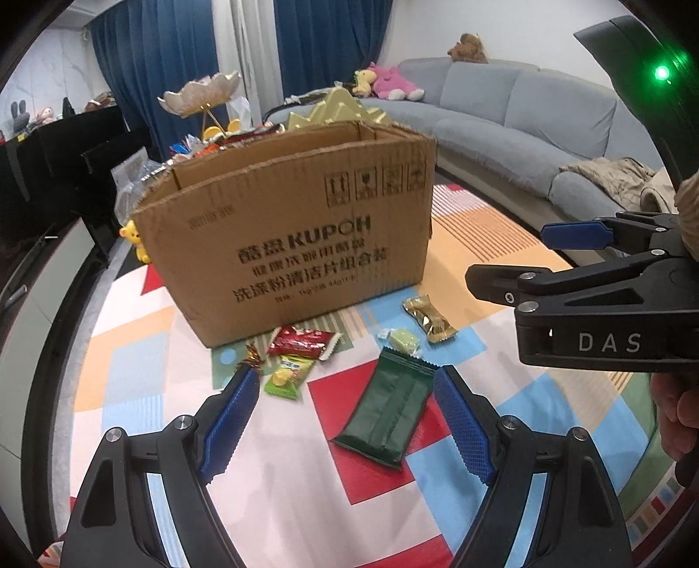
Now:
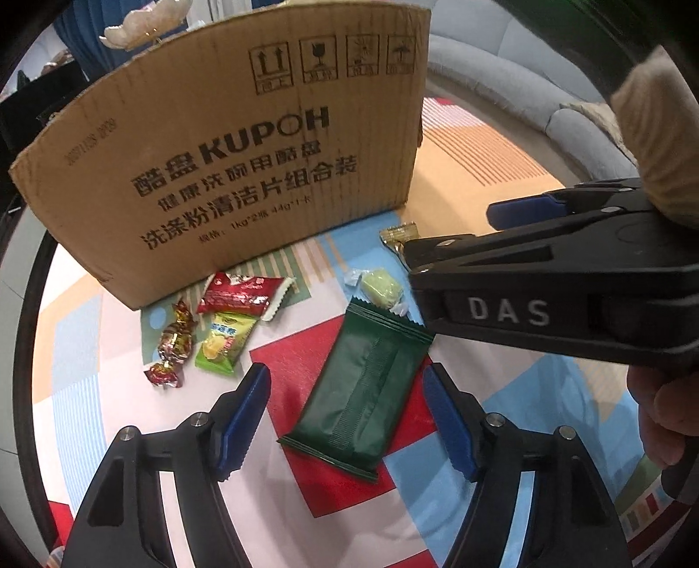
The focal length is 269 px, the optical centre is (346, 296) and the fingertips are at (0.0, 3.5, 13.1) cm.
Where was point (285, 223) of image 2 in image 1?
[336, 294]
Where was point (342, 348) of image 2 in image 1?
[377, 380]
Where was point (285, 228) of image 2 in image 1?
[335, 297]
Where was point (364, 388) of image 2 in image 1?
[392, 406]
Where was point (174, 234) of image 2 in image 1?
[258, 293]
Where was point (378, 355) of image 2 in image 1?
[402, 385]
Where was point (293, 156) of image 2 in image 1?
[346, 247]
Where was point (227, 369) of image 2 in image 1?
[293, 392]
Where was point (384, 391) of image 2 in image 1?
[406, 408]
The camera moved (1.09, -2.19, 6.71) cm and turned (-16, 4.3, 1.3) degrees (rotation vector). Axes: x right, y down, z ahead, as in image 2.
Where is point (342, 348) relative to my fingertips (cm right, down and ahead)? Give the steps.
Match in image 1: (377, 380)
Lens distortion: small
Without the rotation = (377, 380) rotated by (16, -4.3, -1.3) degrees = (357, 302)
Parallax in y = 302 − 348 = -46 px
Pixels from centre = 302 − 296 = 6 px
Depth = (focal length × move down − pixels from centre × move ahead) / parallax = (269 × (-2.19) − 6 × 6.71) / (-46) = (-589.11 − 40.26) / (-46) = -629.37 / (-46) = 13.7 cm
Right of the camera = (x − centre x) × depth / focal length = (342 − 346) × 13.7 / 269 = -0.2 cm
Down from the camera = (y − centre y) × depth / focal length = (348 − 296) × 13.7 / 269 = 2.6 cm
From the fingertips = (right, down, depth) − fingertips = (-0.2, 2.6, 13.7) − (0.0, 3.5, 13.1) = (-0.2, -0.9, 0.6) cm
Would closing now pinch that exact spot? maybe
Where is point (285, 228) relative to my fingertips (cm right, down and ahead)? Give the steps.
Match in image 1: (335, 297)
Lens distortion: too large to triangulate
Depth by eye ≈ 16.6 cm
Right of the camera ≈ -4.0 cm
Down from the camera ≈ -4.4 cm
From the fingertips = (right, down, depth) − fingertips = (-4.0, -4.4, 16.6) − (0.0, 3.5, 13.1) = (-4.0, -7.9, 3.5) cm
Would closing now pinch that exact spot? no
